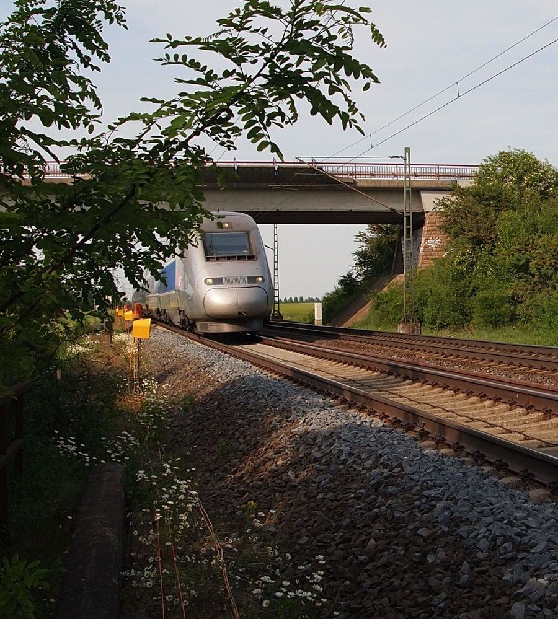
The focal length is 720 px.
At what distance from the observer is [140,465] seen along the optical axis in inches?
287

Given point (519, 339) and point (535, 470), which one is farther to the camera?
point (519, 339)

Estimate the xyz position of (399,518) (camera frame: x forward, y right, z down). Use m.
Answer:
(4.75, 0.79, 1.38)

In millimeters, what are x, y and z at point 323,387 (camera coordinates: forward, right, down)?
(10258, 630, 1109)

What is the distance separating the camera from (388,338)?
21.1 meters

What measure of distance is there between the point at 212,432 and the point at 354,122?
672 centimetres

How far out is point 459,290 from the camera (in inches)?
1152

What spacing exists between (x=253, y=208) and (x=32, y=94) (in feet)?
109

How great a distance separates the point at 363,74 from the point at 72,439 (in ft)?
19.7

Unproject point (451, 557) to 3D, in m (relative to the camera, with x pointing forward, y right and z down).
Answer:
(4.05, 0.97, 1.39)

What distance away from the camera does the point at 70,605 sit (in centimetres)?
365

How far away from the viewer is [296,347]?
17812 mm

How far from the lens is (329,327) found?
2808 centimetres

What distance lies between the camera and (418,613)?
364 centimetres

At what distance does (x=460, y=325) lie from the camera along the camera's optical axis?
28.3 m

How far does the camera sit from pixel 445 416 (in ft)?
26.6

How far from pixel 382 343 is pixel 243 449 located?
1122cm

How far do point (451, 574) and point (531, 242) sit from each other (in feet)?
84.5

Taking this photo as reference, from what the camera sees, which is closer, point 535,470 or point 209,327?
point 535,470

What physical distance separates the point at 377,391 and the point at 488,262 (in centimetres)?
2208

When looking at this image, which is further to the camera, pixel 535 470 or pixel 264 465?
pixel 264 465

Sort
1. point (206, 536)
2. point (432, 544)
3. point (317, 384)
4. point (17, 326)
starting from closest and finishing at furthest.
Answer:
point (17, 326) → point (432, 544) → point (206, 536) → point (317, 384)

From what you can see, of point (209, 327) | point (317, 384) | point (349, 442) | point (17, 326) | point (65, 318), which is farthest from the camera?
point (209, 327)
